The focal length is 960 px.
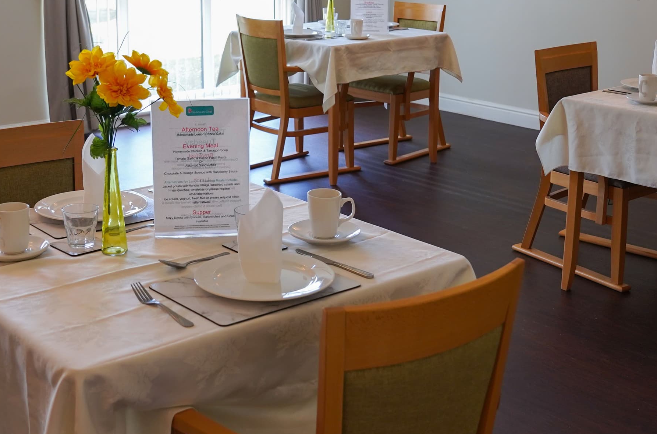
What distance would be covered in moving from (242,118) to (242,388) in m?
0.64

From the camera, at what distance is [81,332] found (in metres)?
1.69

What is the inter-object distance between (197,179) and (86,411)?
74cm

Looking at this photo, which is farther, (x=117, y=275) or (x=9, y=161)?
(x=9, y=161)

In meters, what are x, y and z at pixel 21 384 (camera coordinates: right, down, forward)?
(-0.55, 0.30, 1.71)

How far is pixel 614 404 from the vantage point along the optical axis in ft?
10.1

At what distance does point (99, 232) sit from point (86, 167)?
156 millimetres

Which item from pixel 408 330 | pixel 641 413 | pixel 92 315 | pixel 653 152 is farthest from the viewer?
pixel 653 152

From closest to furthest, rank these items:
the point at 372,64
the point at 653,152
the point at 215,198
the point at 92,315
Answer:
the point at 92,315 → the point at 215,198 → the point at 653,152 → the point at 372,64

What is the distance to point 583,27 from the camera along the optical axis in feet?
21.0

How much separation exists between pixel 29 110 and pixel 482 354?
17.3 ft

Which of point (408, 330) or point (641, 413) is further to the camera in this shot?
point (641, 413)

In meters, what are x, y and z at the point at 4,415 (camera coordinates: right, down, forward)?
(-0.61, 0.37, 1.80)

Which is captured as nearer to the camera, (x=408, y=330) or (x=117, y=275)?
(x=408, y=330)

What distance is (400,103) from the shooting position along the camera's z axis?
5727mm

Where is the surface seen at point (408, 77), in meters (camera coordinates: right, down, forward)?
(0.47, -0.83, 5.67)

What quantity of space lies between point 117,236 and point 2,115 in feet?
14.6

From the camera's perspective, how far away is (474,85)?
7.21 m

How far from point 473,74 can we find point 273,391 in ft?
18.5

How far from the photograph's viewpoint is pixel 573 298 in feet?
12.7

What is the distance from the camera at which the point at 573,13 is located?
6.43 meters

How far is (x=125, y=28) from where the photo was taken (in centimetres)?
670

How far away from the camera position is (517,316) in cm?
371
